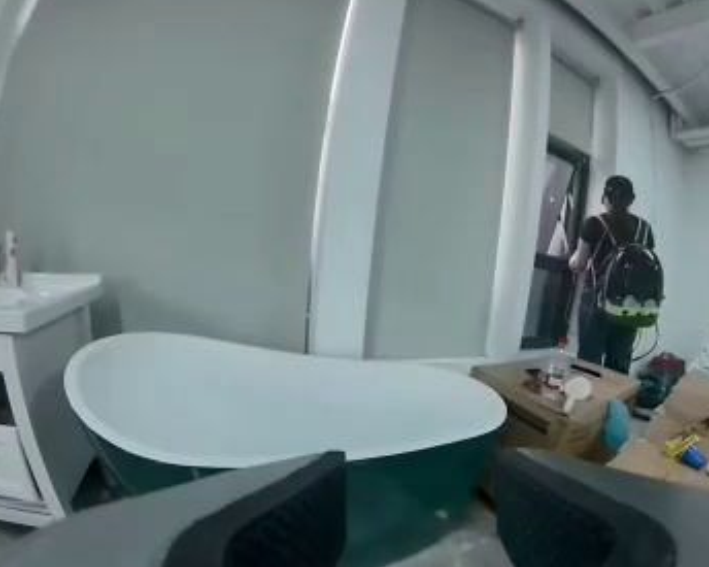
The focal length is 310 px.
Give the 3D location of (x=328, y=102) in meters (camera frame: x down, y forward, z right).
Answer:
(-0.807, 1.310, -0.138)

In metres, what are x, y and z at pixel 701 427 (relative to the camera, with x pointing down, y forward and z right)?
(0.488, 0.573, 1.141)

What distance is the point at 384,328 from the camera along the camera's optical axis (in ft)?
5.003

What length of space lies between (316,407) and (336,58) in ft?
4.963

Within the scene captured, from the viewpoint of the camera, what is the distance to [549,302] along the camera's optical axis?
83.11 inches

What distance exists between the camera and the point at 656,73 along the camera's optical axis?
1.475m

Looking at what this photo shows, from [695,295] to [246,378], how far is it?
12.175 feet

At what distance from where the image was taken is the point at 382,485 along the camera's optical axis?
646 millimetres

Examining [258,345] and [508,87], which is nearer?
[258,345]

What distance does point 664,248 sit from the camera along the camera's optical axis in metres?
1.996

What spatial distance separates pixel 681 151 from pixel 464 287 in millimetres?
3028

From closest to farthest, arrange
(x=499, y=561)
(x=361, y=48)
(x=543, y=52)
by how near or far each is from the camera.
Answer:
(x=499, y=561), (x=361, y=48), (x=543, y=52)

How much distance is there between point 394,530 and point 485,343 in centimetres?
123.6

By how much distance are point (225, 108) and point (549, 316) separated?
8.122 feet

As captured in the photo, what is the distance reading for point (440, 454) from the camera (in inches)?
27.29

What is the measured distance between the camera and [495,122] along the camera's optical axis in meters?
1.563

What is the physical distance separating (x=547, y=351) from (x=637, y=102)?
225.0cm

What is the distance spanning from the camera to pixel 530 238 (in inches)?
59.12

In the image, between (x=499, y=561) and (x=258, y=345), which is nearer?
(x=499, y=561)

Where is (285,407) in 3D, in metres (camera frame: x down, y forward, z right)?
(0.454, 1.121, -0.268)

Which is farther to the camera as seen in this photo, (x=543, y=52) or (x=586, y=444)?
(x=543, y=52)

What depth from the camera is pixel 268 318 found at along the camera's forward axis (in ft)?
4.425

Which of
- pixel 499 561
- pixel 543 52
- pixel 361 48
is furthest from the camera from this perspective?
pixel 543 52
